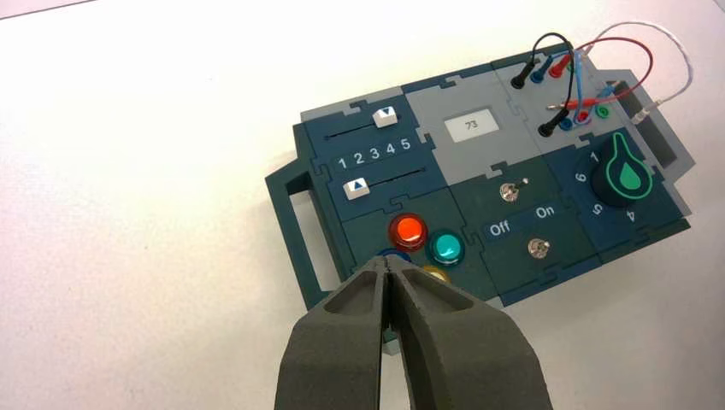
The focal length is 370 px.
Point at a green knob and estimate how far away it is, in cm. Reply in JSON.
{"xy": [620, 177], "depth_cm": 31.7}
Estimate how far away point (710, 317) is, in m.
0.395
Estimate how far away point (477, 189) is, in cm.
32.4
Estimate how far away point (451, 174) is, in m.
0.326
